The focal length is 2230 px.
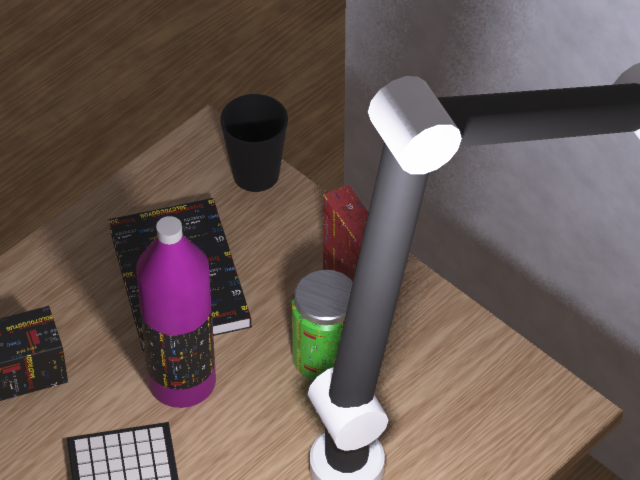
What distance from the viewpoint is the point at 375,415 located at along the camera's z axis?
2.65 metres

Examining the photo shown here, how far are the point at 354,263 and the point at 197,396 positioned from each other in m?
0.26

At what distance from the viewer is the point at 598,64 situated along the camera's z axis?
2971 mm

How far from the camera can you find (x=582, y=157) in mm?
3121

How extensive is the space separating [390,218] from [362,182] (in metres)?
1.21

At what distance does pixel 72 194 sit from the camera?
393.4cm

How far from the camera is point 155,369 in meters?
2.80

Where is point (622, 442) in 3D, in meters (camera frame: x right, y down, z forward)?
(0.474, 0.317, 3.486)

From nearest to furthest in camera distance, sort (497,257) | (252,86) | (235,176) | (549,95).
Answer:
(549,95)
(235,176)
(497,257)
(252,86)

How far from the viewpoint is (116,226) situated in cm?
301.4

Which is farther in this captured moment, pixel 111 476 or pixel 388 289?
pixel 111 476

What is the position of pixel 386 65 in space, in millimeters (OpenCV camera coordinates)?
(100, -263, 3354)

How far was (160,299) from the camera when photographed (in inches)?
105.45

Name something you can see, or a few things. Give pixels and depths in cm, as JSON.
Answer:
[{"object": "cup", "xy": [254, 140], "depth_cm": 309.5}, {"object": "jar", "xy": [318, 320], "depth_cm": 277.3}]

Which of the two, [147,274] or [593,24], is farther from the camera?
[593,24]

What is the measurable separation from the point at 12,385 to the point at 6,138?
1247 mm

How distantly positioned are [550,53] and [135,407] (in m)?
0.75

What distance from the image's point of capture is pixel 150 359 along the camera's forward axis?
2797mm
